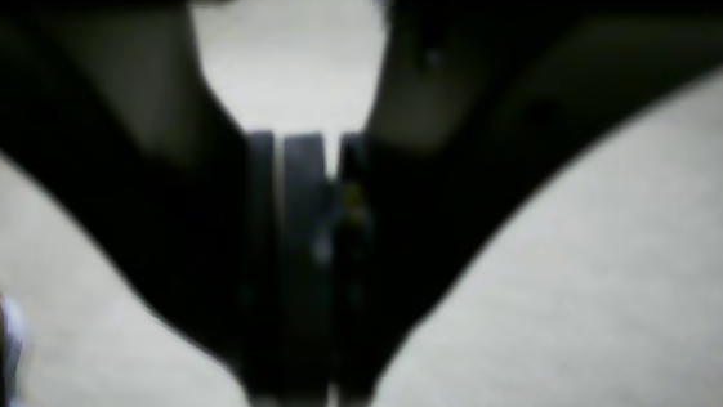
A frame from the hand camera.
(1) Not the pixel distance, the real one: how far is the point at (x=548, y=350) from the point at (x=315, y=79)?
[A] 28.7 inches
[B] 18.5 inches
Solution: A
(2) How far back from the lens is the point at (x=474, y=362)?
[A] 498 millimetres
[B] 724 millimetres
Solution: B
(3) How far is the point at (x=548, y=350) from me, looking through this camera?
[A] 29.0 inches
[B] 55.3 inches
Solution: A
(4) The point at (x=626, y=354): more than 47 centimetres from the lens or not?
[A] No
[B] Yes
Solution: B
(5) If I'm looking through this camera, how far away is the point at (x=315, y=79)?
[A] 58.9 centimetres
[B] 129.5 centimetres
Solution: B
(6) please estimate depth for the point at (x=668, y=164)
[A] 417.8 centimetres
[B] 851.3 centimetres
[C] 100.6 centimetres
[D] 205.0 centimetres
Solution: C
